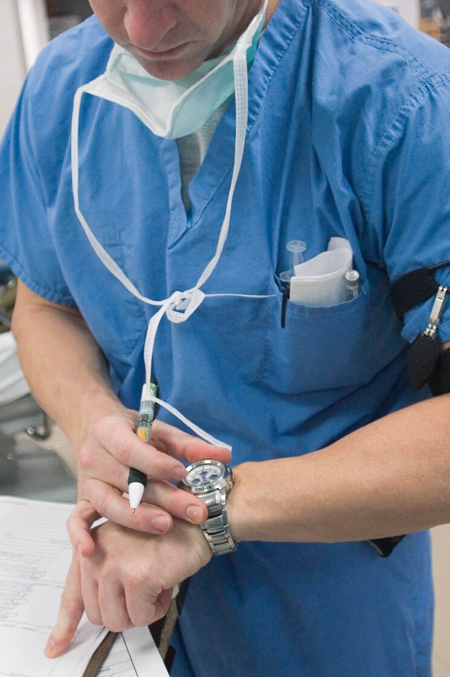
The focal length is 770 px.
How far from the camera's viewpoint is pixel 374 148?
785 mm

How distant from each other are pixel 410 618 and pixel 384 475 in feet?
1.24

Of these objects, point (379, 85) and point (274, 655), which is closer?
point (379, 85)

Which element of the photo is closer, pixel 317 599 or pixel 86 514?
pixel 86 514

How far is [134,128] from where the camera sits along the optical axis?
3.06ft

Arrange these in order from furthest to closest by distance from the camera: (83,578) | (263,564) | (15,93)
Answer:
(15,93)
(263,564)
(83,578)

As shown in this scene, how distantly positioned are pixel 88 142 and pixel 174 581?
54 centimetres

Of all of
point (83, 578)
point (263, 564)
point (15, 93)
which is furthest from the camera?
point (15, 93)

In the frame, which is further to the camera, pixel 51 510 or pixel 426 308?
pixel 51 510

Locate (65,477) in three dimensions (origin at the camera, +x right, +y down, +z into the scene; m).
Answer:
(-0.62, 0.54, 2.99)

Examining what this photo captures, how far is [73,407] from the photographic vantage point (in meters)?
0.93

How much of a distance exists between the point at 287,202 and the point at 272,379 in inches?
7.9

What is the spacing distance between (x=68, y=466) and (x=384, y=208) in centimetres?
247

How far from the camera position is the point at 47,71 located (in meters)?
1.02

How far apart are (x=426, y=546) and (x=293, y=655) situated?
0.85ft

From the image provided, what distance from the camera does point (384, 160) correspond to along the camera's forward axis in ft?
2.56

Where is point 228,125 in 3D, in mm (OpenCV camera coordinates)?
(3, -238, 866)

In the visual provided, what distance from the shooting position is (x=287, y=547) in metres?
0.94

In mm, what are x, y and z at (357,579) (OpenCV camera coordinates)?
(161, 296, 972)

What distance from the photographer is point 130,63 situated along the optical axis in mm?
897

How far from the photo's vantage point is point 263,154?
0.86 metres

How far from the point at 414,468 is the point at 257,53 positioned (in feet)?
1.56

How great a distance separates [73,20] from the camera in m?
10.2
